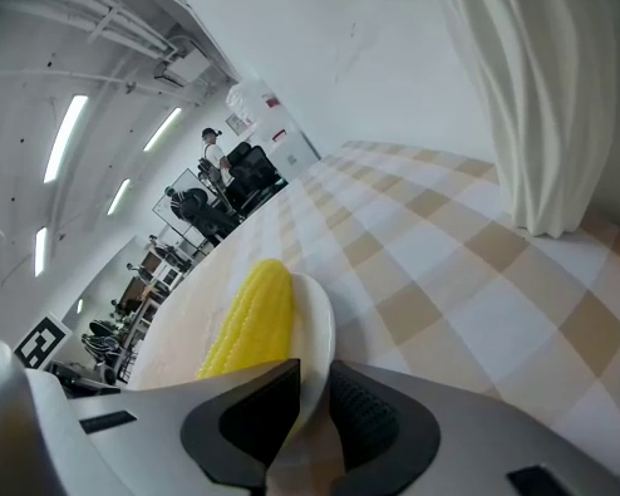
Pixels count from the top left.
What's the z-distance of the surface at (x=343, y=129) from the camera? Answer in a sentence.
The range from the camera to the surface at (x=343, y=129) is 19.3 inches.

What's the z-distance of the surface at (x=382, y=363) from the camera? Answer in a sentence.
The range from the camera to the surface at (x=382, y=363) is 3.4 inches.

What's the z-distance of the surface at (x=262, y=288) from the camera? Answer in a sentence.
The range from the camera to the surface at (x=262, y=288) is 5.2 inches.

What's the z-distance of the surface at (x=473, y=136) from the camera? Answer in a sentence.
The range from the camera to the surface at (x=473, y=136) is 5.2 inches.

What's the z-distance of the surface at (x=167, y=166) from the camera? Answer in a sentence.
The range from the camera to the surface at (x=167, y=166) is 140.7 inches.

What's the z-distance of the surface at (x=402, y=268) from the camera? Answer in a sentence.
The range from the camera to the surface at (x=402, y=268) is 4.8 inches.

